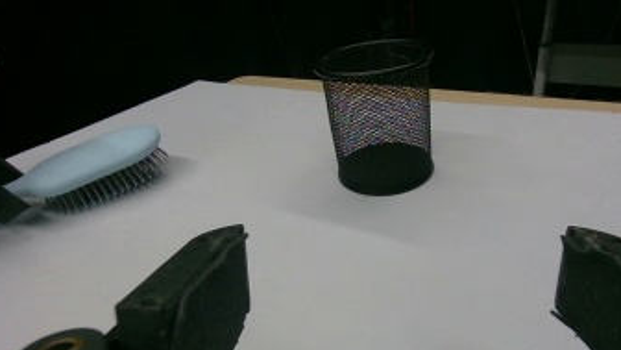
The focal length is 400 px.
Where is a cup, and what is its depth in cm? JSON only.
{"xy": [377, 112], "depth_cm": 28.3}
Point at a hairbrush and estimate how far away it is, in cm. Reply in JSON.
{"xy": [87, 162], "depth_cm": 34.8}
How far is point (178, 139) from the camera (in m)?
0.465
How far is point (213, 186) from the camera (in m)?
0.368
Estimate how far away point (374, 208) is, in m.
0.311
